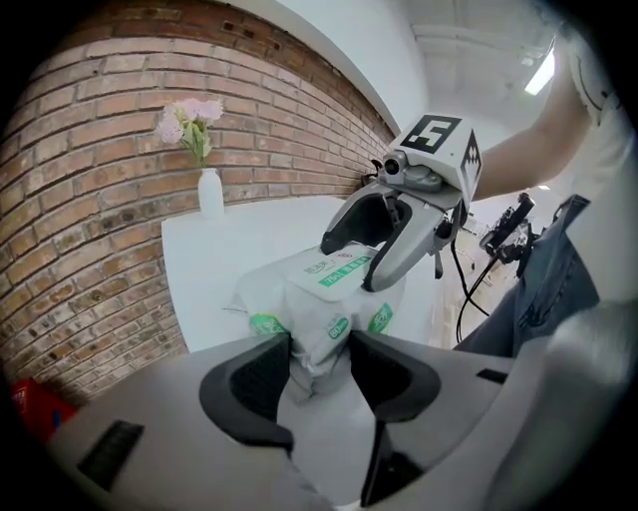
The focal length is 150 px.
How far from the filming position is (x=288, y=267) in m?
0.125

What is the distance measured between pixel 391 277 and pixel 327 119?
87.3cm

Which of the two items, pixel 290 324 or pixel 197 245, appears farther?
pixel 197 245

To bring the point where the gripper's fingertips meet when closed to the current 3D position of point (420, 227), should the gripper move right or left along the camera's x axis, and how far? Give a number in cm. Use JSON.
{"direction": "right", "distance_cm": 7.4}

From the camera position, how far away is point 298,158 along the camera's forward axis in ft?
1.984

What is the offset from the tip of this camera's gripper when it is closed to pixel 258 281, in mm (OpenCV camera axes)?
(-58, -33, 5)

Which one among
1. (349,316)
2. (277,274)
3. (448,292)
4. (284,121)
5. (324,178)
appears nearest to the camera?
(349,316)

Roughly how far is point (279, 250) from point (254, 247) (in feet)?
0.153

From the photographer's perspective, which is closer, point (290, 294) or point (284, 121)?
point (290, 294)

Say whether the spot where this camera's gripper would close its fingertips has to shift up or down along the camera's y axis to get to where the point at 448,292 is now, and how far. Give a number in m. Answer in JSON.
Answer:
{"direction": "down", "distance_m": 0.293}

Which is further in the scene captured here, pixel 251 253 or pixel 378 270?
pixel 251 253

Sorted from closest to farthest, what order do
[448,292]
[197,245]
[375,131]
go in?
1. [197,245]
2. [375,131]
3. [448,292]

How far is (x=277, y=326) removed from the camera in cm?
9.9

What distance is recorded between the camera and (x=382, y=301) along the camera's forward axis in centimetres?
11.5

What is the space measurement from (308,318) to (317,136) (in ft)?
2.690

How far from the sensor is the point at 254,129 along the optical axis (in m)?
0.402

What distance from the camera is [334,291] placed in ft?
0.344

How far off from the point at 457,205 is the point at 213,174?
1.524 ft

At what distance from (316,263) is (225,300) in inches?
4.46

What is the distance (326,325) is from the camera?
0.310ft

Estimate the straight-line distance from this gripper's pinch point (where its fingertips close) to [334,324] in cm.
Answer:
1.7

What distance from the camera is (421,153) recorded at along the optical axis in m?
0.108

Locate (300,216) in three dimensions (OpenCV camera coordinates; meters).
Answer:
(-0.061, -0.122, 0.444)

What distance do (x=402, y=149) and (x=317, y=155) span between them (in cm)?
68.9

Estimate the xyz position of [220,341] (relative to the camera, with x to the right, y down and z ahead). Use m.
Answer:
(-0.089, 0.077, 0.109)

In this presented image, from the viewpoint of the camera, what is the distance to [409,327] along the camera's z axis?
140 millimetres

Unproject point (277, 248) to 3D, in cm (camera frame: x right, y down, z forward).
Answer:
(-7.8, -1.5, 26.4)
